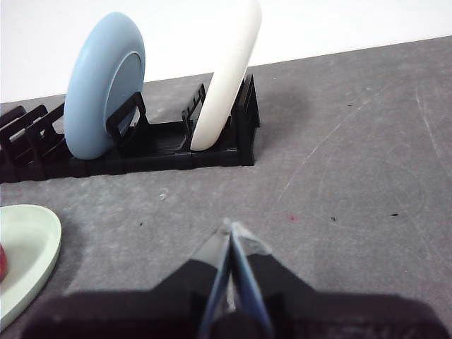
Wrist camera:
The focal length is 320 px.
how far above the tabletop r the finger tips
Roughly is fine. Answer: Roughly 12 cm
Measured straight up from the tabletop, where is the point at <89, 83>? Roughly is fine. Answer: Roughly 14 cm
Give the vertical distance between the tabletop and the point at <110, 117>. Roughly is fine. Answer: Roughly 8 cm
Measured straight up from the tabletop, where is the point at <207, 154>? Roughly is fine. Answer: Roughly 2 cm
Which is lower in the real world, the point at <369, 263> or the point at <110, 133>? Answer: The point at <369, 263>
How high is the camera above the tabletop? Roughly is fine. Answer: Roughly 21 cm
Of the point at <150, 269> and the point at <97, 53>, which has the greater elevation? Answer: The point at <97, 53>
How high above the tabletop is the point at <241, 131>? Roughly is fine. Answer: Roughly 5 cm
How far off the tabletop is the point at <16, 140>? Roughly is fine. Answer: Roughly 6 cm
